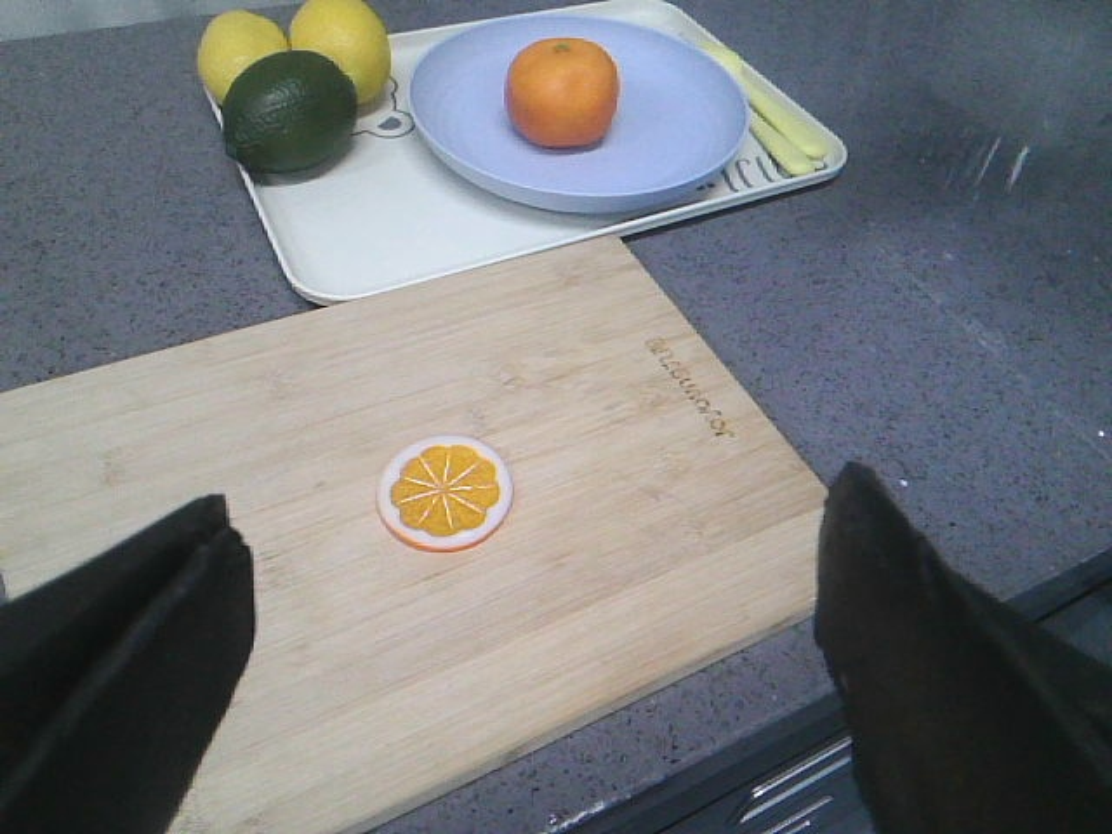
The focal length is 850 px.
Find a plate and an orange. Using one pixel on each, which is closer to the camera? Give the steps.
Plate: at (681, 120), depth ~ 60.5 cm
Orange: at (562, 79), depth ~ 52.0 cm
Compare the depths: 52.0 < 60.5
Closer: orange
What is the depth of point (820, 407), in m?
0.427
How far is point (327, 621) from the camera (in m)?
0.326
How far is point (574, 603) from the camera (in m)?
0.340
